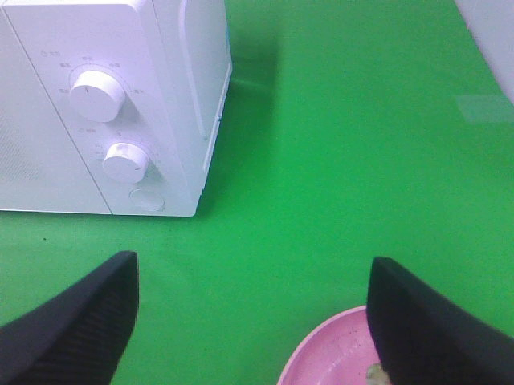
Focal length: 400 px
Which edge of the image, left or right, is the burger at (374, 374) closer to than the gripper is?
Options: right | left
right

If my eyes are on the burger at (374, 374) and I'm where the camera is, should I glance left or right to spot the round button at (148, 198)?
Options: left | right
left

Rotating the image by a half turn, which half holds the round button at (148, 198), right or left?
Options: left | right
right

